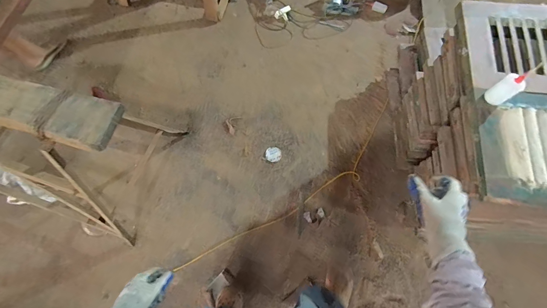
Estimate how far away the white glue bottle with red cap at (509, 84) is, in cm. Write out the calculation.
Opposite edges: (484, 99), (543, 63)
True size ≈ 18.9 cm
Apparent size = sqrt((543 - 484)^2 + (99 - 63)^2) = 69 px
Focal length ≈ 280 px
Distance = focal length * true size / apparent size = 280 * 18.9 / 69 = 76.7 cm
